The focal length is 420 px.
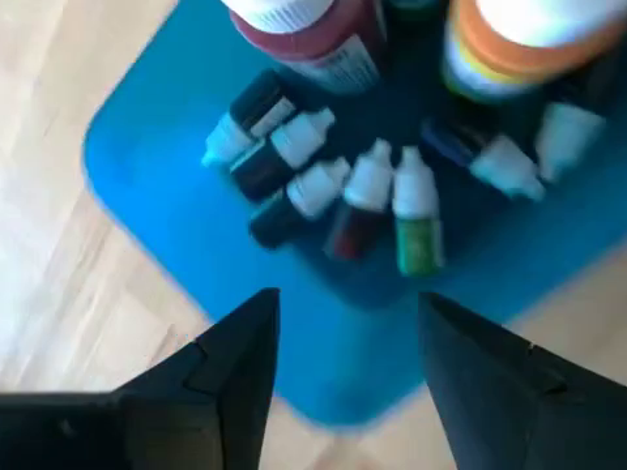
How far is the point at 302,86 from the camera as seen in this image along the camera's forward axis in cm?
16.6

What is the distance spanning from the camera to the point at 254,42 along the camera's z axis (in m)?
0.098

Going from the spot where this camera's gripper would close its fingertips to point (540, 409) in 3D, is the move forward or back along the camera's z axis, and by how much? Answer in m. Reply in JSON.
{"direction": "back", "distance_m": 0.051}

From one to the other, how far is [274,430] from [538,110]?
0.185 metres

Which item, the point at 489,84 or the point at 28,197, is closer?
the point at 489,84

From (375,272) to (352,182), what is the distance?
43mm

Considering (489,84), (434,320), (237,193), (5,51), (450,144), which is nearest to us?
(434,320)

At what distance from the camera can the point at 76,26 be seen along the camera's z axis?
19.7cm

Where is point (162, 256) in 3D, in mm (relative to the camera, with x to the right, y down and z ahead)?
(-46, 7, 129)

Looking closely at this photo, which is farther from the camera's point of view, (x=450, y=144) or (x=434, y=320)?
(x=450, y=144)

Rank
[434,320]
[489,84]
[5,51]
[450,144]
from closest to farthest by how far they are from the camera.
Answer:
[434,320]
[489,84]
[450,144]
[5,51]

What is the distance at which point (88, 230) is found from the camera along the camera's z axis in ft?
0.710

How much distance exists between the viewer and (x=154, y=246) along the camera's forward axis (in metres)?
0.130

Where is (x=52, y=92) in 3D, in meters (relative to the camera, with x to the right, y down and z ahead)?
(-0.127, -0.070, 0.207)

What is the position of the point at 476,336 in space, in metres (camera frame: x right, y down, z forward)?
(0.030, 0.019, 0.078)

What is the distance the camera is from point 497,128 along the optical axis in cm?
15.4

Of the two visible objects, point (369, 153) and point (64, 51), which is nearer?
point (369, 153)

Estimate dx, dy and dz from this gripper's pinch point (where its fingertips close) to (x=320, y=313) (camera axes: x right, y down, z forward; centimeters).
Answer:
(-0.8, 1.2, 6.3)

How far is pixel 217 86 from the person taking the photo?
0.150 metres

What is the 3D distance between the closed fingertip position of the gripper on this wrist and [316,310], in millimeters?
66

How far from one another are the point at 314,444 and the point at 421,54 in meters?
0.182

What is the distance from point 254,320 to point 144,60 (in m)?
0.084

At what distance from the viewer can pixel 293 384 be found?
0.132m

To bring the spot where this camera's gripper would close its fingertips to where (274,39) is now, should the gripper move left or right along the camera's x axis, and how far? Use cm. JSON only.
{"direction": "left", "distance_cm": 2.0}

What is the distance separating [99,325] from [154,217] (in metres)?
0.121

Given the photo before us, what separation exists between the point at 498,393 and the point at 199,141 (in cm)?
13.5

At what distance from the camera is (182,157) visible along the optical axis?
0.158 m
